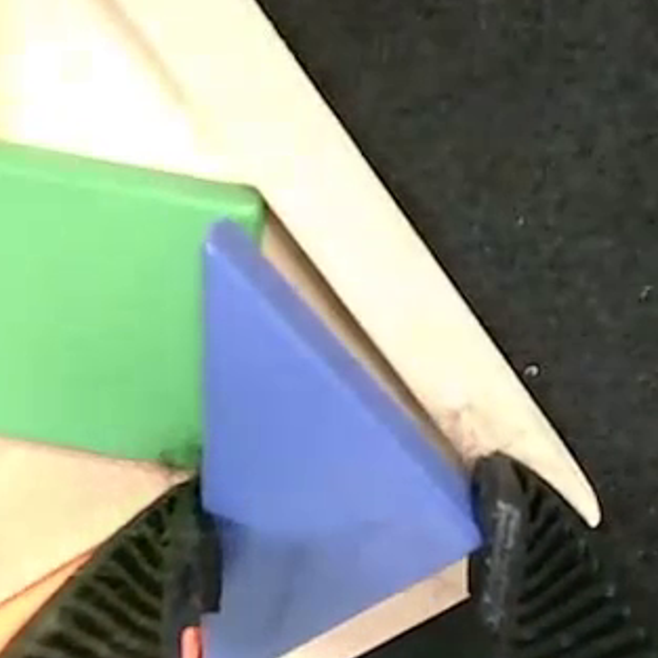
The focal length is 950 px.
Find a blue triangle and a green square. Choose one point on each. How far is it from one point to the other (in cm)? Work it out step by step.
Blue triangle: at (314, 478), depth ≈ 12.1 cm
Green square: at (62, 307), depth ≈ 12.3 cm
Gap across the image ≈ 3.9 cm
Depth gap = 12.3 − 12.1 = 0.2 cm
Total distance = √(gap across the image² + depth gap²) = √(3.9² + 0.2²) = 3.9 cm
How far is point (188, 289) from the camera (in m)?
0.122
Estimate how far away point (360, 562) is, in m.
0.125
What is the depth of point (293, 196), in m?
0.120
